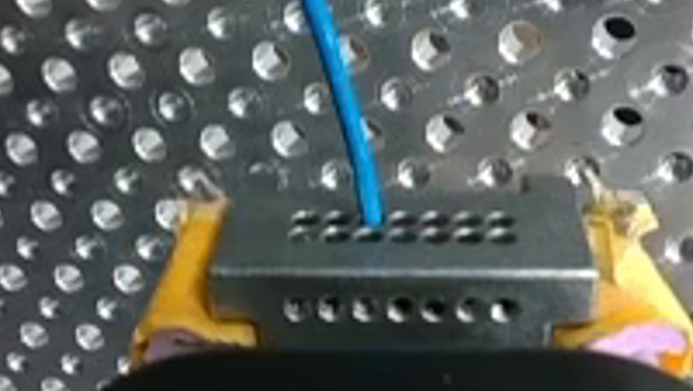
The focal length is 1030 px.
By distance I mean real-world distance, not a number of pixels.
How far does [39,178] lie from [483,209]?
0.625ft

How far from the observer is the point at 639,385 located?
8.4 centimetres

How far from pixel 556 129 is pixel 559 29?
0.076 ft

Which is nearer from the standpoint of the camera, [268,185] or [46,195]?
[268,185]

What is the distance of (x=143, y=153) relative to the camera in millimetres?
271

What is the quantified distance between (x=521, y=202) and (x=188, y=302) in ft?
0.14

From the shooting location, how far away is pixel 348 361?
0.09m

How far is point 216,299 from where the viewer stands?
0.12 meters

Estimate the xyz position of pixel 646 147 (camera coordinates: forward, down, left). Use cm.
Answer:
(21.9, -1.0, -6.4)

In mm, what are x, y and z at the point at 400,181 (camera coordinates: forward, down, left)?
(246, -3, -13)

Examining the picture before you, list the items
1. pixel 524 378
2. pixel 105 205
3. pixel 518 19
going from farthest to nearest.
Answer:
1. pixel 105 205
2. pixel 518 19
3. pixel 524 378

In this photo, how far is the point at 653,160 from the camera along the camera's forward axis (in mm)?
220

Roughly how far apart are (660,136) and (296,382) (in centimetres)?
15.3

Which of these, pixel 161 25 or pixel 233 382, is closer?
pixel 233 382

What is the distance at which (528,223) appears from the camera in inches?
4.75

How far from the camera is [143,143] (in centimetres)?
27.1

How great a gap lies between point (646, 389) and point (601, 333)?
33mm

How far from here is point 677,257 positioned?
22.9 cm

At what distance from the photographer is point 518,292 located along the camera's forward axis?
0.375 ft

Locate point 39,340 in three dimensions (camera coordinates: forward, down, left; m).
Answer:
(0.321, 0.044, 0.093)

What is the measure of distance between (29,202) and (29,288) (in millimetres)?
31

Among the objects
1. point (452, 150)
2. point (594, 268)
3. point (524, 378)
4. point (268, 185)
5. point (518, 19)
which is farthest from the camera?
point (268, 185)

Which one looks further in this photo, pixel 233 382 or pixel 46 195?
pixel 46 195
